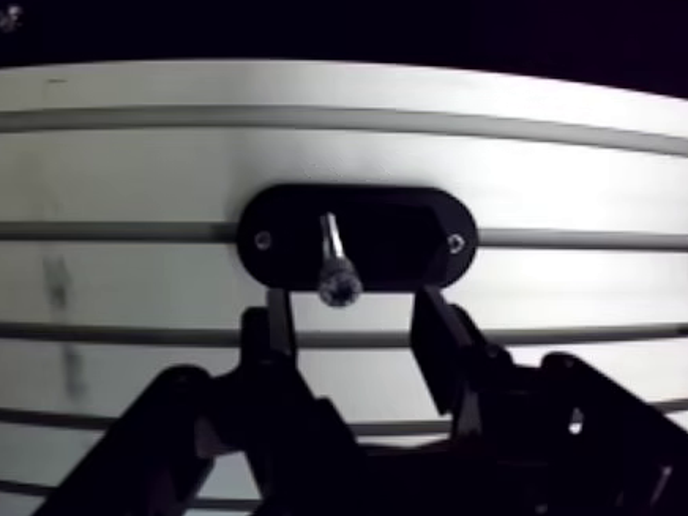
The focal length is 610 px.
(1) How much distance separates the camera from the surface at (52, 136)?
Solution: 23.4 cm, roughly.
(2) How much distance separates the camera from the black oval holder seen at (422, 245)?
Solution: 25.8 cm, roughly.
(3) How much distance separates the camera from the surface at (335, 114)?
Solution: 25.4 cm, roughly.
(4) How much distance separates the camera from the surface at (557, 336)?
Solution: 29.7 cm, roughly.
